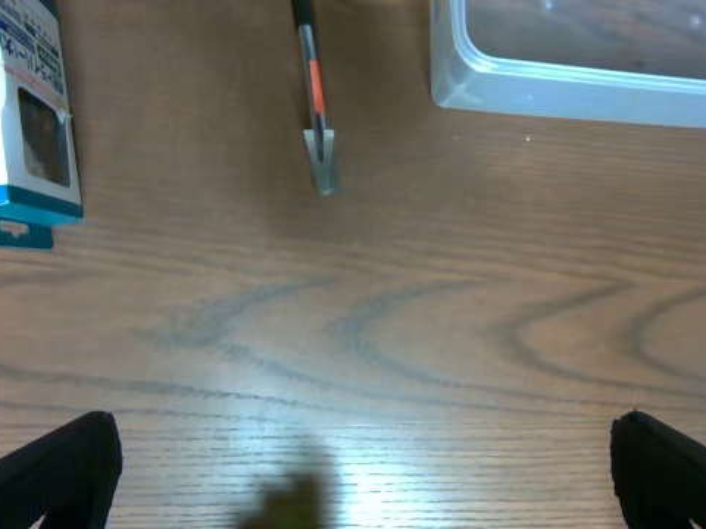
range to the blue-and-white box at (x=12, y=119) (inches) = 9.4
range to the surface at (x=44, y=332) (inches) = 12.0
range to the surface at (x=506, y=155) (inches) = 13.0
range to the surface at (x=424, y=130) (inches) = 12.8
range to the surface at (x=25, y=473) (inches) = 2.8
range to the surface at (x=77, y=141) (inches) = 12.1
